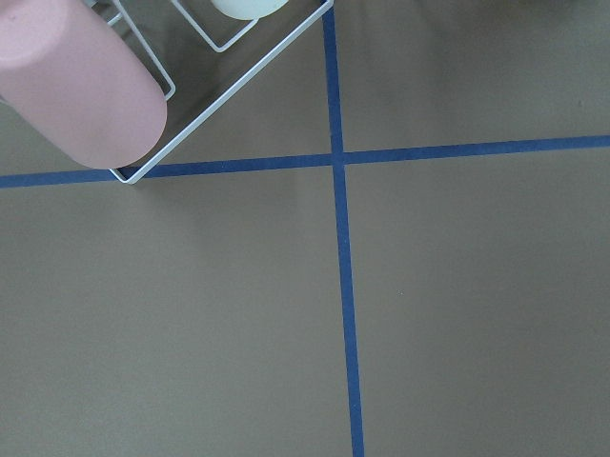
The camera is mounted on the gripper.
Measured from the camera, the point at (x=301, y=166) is 36.2 centimetres away.
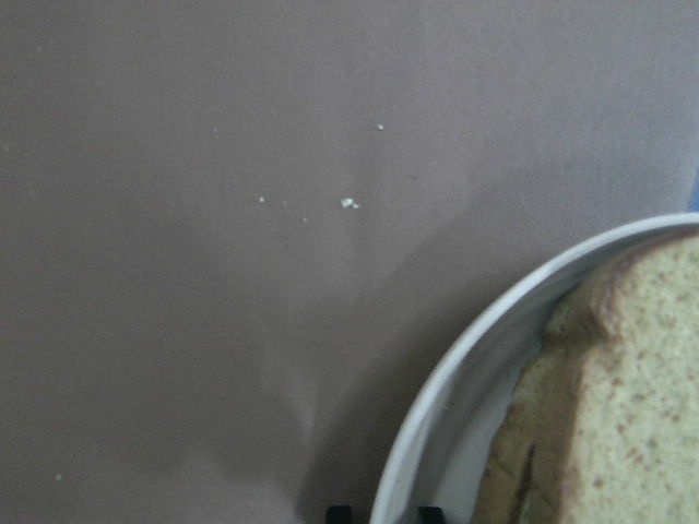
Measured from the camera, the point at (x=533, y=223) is 16.2 centimetres away.
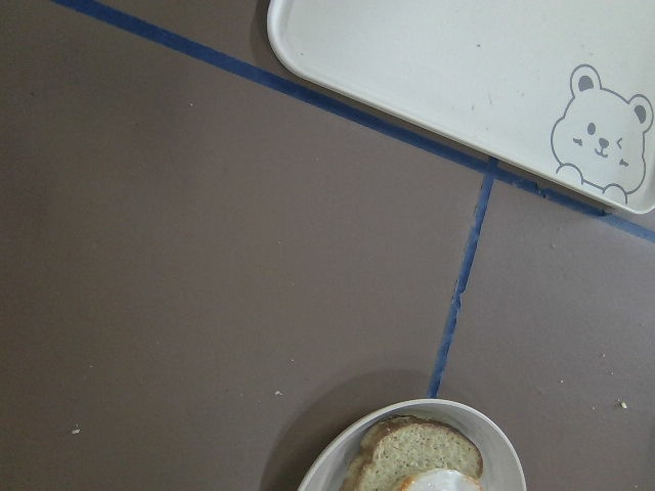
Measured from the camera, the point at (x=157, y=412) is 30.5 centimetres away.
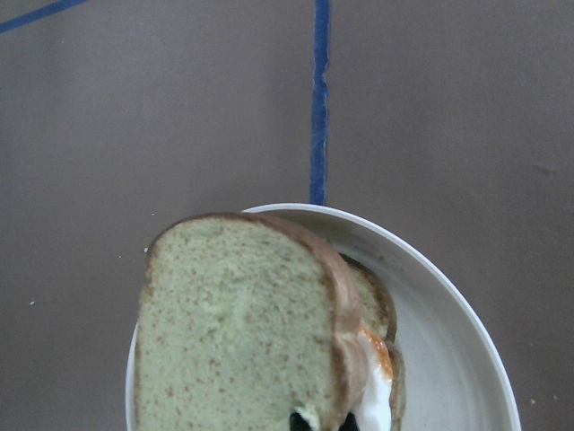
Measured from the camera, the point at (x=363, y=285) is 19.0 centimetres away.
